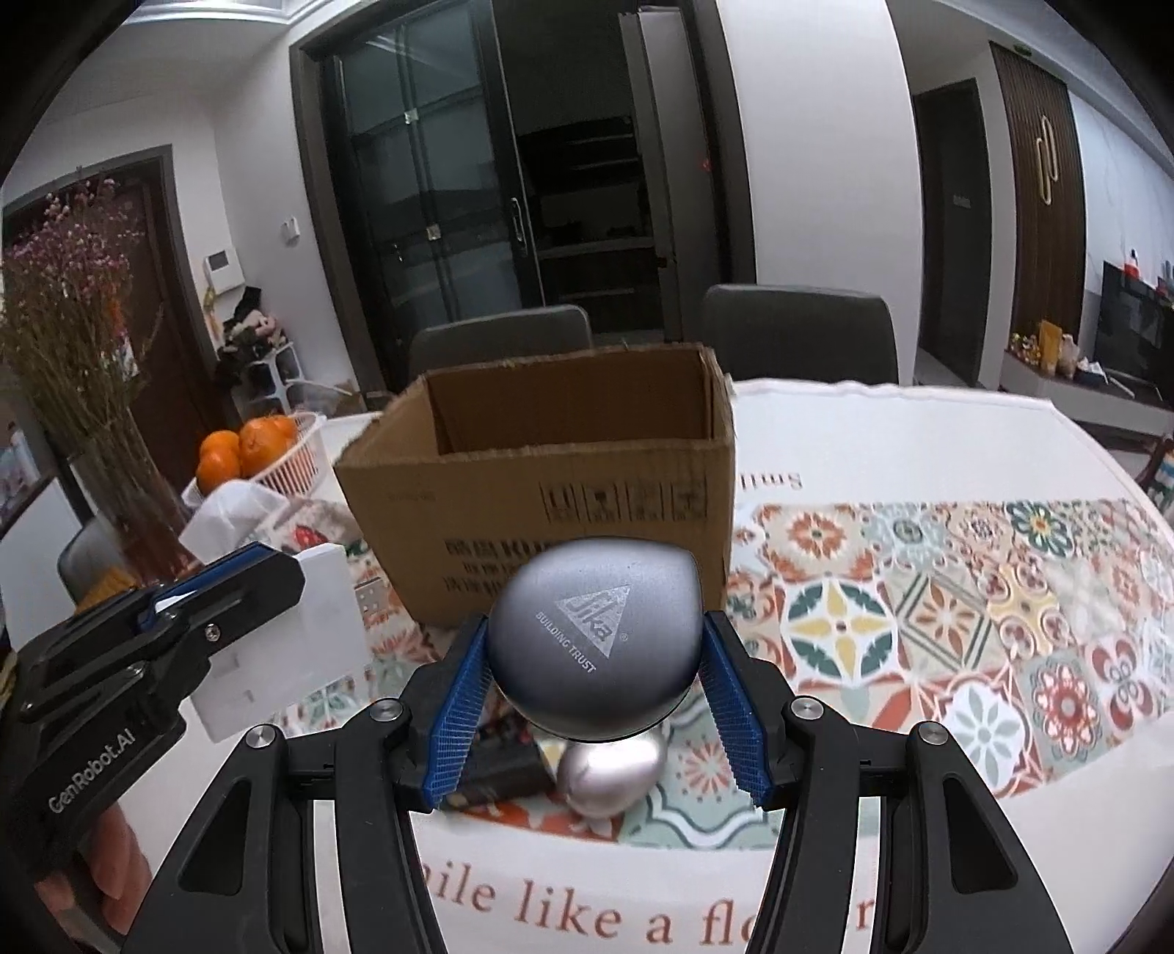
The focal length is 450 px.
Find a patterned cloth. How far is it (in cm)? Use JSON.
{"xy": [907, 581], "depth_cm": 28.4}
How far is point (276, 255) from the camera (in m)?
1.33
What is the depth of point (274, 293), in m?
1.44
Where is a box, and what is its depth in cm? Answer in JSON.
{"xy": [486, 465], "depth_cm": 21.9}
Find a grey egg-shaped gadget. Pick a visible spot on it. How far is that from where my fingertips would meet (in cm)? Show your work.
Where the fingertips would meet: at (597, 630), depth ~ 12.9 cm
Grey egg-shaped gadget: at (593, 637), depth ~ 9.5 cm
Forward = object depth - fingertip depth = 9.5 - 12.9 = -3.4 cm
Right of the fingertips ~ -0.1 cm
Down from the fingertips ~ -0.8 cm
Distance = sqrt(forward**2 + right**2 + down**2) = sqrt((-3.4)**2 + (-0.1)**2 + (-0.8)**2) = 3.5 cm
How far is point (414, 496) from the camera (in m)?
0.24
